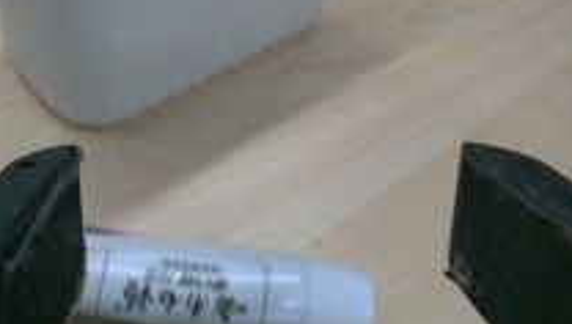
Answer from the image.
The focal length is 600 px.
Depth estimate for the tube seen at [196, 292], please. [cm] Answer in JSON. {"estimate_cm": 15.8}
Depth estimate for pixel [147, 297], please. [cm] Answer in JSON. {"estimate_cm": 15.5}
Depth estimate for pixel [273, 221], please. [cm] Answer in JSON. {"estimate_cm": 21.5}
